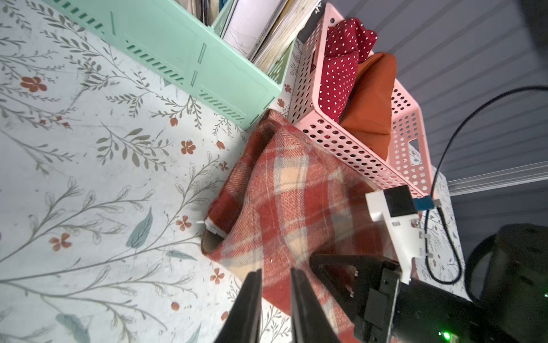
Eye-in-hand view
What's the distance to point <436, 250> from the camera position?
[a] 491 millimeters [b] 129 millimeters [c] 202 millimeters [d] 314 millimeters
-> [a]
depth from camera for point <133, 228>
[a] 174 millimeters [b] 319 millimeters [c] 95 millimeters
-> [a]
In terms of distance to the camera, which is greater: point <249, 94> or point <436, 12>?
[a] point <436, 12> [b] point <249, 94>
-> [a]
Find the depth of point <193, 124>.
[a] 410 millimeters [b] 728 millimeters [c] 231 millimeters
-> [c]
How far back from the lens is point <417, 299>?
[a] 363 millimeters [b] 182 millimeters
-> [b]
